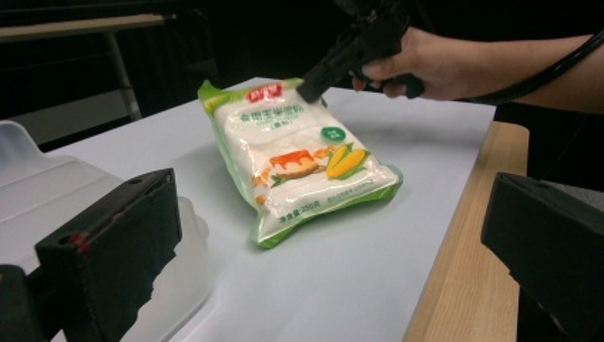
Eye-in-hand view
Distance from point (143, 20) to the bag seen at (299, 151) in centimeters? Just the number.
132.7
Estimate the camera's range to the bag seen at (299, 151). Report lengths in centimeters. Just the number.
29.9
the camera and point (506, 231) less than 4 cm apart? Answer yes or no.
no
closest to cam between point (0, 200) and point (138, 322)?
point (138, 322)
